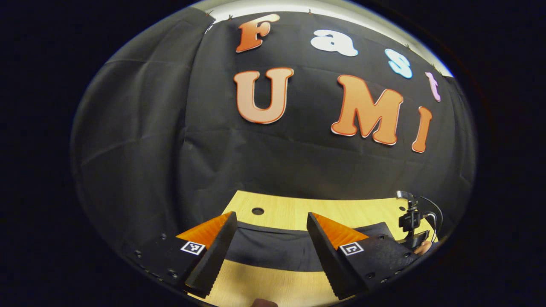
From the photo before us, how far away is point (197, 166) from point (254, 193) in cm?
39.5

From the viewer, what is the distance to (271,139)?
2.235 feet

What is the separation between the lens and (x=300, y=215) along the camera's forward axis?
24.02 inches

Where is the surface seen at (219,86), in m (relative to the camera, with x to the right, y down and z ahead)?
(-0.292, -0.437, 0.617)

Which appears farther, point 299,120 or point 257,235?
point 299,120

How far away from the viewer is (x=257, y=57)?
0.54m

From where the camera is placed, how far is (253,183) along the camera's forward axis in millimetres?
795

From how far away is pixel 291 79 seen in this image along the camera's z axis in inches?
21.67

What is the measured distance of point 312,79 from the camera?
20.63 inches

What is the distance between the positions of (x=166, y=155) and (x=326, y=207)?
3.011ft

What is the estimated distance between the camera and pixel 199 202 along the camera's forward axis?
0.79 meters

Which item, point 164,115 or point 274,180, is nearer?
point 164,115

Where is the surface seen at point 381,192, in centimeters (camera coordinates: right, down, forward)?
(67.8, 25.1, 62.1)

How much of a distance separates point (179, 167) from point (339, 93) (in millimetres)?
955

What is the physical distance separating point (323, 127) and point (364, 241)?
0.61 metres

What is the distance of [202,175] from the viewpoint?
77.4 centimetres

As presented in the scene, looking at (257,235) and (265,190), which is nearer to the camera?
(257,235)

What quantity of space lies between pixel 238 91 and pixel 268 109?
207 millimetres

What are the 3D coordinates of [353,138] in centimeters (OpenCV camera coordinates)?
(39.4, -10.0, 57.6)

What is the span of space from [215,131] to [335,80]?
693 millimetres

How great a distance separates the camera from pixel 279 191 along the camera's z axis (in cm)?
77.7
